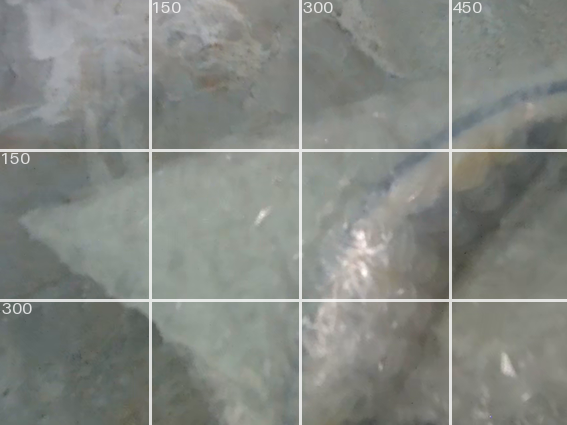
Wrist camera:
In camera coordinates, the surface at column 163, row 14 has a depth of 4.1 inches.
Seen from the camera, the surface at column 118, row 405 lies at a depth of 4.4 inches.
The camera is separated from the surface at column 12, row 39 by 3.9 inches.
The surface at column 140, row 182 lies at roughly 4.3 inches from the camera.
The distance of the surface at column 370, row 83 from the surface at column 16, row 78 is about 3.2 inches.
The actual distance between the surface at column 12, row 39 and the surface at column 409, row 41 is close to 3.7 inches.
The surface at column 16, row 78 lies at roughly 4.0 inches from the camera.
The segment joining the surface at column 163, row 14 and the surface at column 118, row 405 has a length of 3.3 inches.
